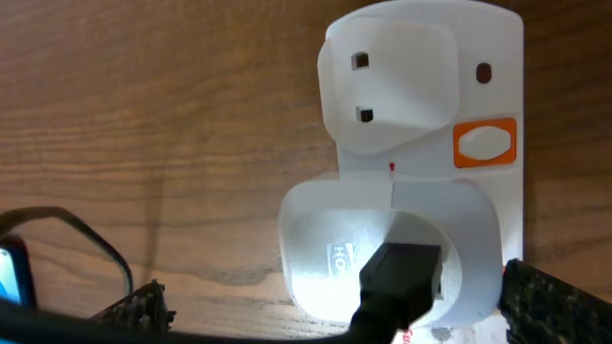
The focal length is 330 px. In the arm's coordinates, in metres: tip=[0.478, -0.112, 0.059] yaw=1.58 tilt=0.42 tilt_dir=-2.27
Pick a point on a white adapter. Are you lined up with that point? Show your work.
White adapter: pixel (421, 55)
Where the gripper would land: (327, 290)
Gap right in the picture: about 0.024 m
Gap up in the picture: about 0.073 m
Picture right, in the arm's axes = (cos(yaw), sin(yaw)) = (cos(1.58), sin(1.58)) = (-0.009, 1.000)
Picture up, in the arm's axes = (-sin(yaw), cos(yaw)) = (-1.000, -0.009)
Move = gap right * picture right + gap up * picture up = 0.024 * (-0.009, 1.000) + 0.073 * (-1.000, -0.009) = (-0.073, 0.023) m
Goal = tip + move = (0.478, -0.112) + (-0.073, 0.023) = (0.405, -0.089) m
Length of the move = sqrt((-0.073)^2 + 0.023^2) = 0.077 m
Lined up (within 0.02 m)? 0.077 >= 0.02, so no
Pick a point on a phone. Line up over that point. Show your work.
Phone: pixel (15, 291)
Where the gripper would land: (327, 290)
Gap right in the picture: about -0.272 m
Gap up in the picture: about -0.076 m
Picture right, in the arm's axes = (cos(yaw), sin(yaw)) = (cos(1.58), sin(1.58)) = (-0.009, 1.000)
Picture up, in the arm's axes = (-sin(yaw), cos(yaw)) = (-1.000, -0.009)
Move = gap right * picture right + gap up * picture up = -0.272 * (-0.009, 1.000) + (-0.076) * (-1.000, -0.009) = (0.078, -0.271) m
Goal = tip + move = (0.478, -0.112) + (0.078, -0.271) = (0.556, -0.383) m
Length of the move = sqrt(0.078^2 + (-0.271)^2) = 0.282 m
Lined up to begin with (within 0.02 m)? 0.282 >= 0.02, so no
